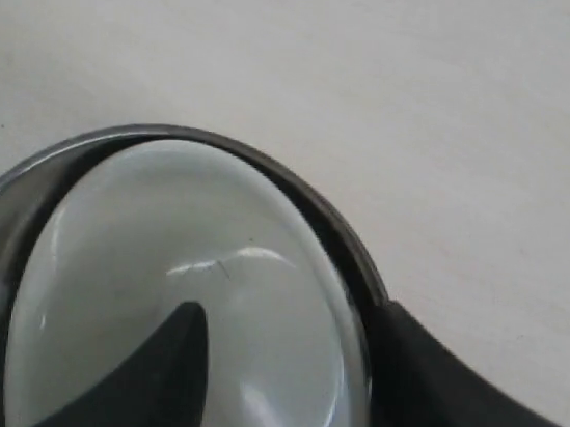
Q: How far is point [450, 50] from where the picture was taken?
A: 0.213 meters
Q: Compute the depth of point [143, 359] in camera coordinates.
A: 0.089 meters
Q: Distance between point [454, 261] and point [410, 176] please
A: 0.039 meters
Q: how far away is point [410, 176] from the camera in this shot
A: 0.211 meters
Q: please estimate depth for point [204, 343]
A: 0.110 meters
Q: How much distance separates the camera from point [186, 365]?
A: 0.093 meters
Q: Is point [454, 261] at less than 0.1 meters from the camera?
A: no
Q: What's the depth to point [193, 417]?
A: 0.101 meters
